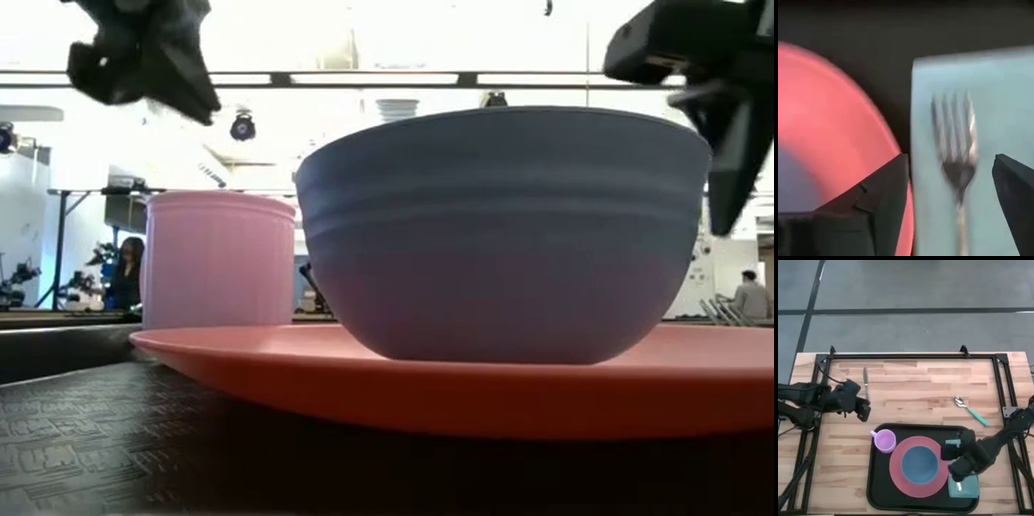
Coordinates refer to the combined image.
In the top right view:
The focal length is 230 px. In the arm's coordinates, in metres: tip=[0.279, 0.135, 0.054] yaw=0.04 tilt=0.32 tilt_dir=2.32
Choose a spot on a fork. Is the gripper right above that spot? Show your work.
Fork: at (956, 160)
Going straight down, the gripper lands at: (966, 144)
Error right in the picture ≈ -0.007 m
Error up in the picture ≈ -0.012 m
Picture right, in the arm's axes = (cos(yaw), sin(yaw)) = (cos(0.04), sin(0.04)) = (0.999, 0.040)
Picture up, in the arm's axes = (-sin(yaw), cos(yaw)) = (-0.040, 0.999)
Move = error right × picture right + error up × picture up = -0.007 × (0.999, 0.040) + (-0.012) × (-0.040, 0.999) = (-0.007, -0.012) m
New position = tip + move = (0.279, 0.135) + (-0.007, -0.012) = (0.272, 0.123) m
Length of the move = √((-0.007)² + (-0.012)²) = 0.014 m
Lined up (within 0.02 m)? 0.014 < 0.02, so yes
